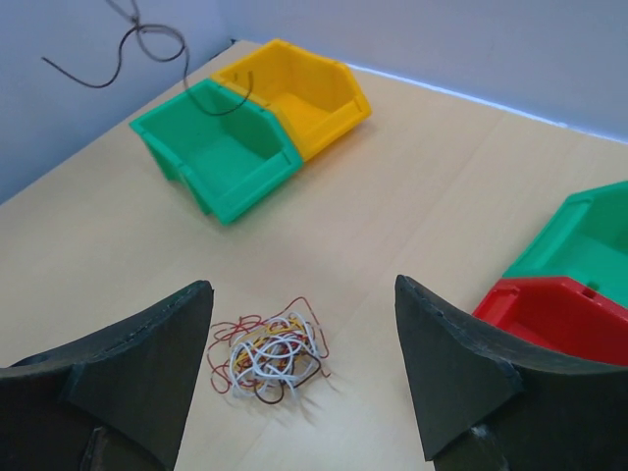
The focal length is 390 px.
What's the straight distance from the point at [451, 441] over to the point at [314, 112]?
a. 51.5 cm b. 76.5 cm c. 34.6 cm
a. 51.5 cm
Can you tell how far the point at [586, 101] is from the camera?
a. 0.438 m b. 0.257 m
a. 0.438 m
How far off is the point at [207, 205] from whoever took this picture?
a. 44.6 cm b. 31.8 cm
a. 44.6 cm
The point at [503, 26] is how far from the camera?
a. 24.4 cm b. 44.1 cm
b. 44.1 cm
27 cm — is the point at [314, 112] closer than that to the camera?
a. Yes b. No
b. No
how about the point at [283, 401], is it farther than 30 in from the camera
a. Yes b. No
b. No
